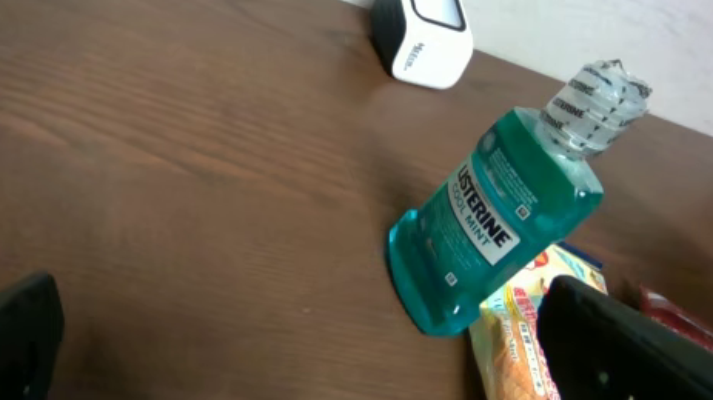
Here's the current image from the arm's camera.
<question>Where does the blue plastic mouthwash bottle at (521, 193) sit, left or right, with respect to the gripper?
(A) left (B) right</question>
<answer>B</answer>
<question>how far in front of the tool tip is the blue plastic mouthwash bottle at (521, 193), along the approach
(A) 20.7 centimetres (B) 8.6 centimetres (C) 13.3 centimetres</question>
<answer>C</answer>
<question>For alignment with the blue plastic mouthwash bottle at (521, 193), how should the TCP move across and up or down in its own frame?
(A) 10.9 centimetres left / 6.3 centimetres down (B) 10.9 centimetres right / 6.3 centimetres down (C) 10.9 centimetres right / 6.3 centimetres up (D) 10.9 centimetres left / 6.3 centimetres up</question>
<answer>B</answer>
